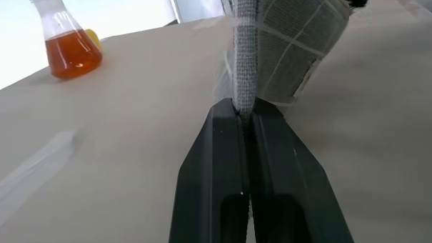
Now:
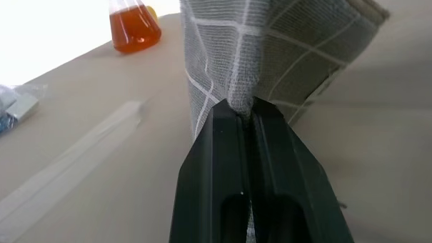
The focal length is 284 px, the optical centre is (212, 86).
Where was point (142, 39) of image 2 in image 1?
[81, 64]
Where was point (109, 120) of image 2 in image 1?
[40, 153]
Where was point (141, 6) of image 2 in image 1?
[80, 30]
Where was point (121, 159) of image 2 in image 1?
[50, 194]
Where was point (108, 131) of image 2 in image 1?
[38, 165]
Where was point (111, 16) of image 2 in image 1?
[46, 41]
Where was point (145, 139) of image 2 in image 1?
[76, 171]
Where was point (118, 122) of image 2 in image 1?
[49, 155]
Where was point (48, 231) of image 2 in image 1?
out of view
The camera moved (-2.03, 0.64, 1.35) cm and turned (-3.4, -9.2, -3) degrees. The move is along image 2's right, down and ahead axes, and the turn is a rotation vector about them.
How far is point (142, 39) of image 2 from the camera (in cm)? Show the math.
Same point in image 1: (81, 64)
Lens distortion: small
With the camera's turn undone = (81, 64) rotated by (3.4, 9.2, 3) degrees = (134, 43)
Shift in x = 134 - 142 = -8 px, too small to triangulate
Estimated depth ≈ 54.7 cm
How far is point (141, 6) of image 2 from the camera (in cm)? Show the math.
Same point in image 1: (80, 30)
Lens distortion: small
With the camera's turn undone = (80, 30) rotated by (3.4, 9.2, 3) degrees = (134, 11)
Shift in x = 134 - 141 = -7 px, too small to triangulate
Estimated depth ≈ 54.7 cm
